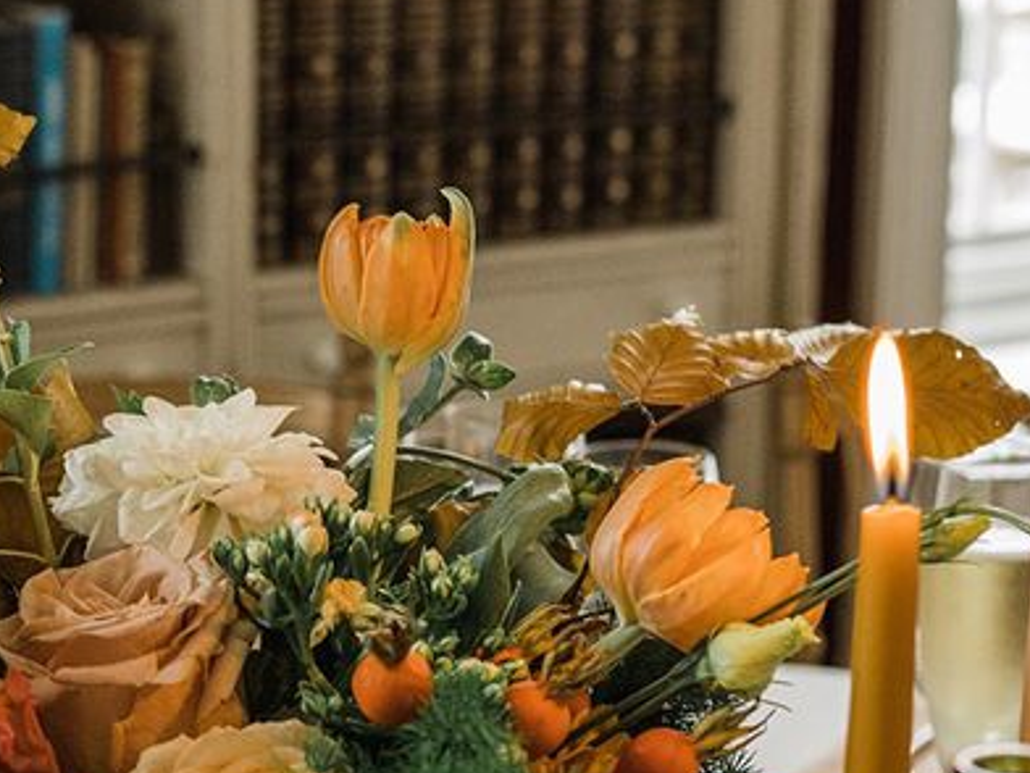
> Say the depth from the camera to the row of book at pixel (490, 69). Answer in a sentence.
The depth of the row of book at pixel (490, 69) is 10.4 feet.
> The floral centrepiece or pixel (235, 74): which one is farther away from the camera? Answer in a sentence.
From the camera's viewpoint, the farther of the floral centrepiece and pixel (235, 74) is pixel (235, 74).
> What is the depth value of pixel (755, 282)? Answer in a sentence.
From the viewpoint of this photo, pixel (755, 282) is 11.2 feet away.
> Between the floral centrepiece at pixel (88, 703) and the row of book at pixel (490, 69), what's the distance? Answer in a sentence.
In the real scene, the floral centrepiece at pixel (88, 703) and the row of book at pixel (490, 69) are separated by 7.0 feet, point to point.
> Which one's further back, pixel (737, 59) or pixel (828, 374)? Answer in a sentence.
Given pixel (737, 59) and pixel (828, 374), the farther one from the lens is pixel (737, 59).
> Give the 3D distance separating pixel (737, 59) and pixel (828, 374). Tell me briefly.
As the crow flies, pixel (737, 59) to pixel (828, 374) is 7.1 feet.
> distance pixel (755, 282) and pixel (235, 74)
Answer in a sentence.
Measured in 3D, the distance from pixel (755, 282) to pixel (235, 74) is 2.1 feet.
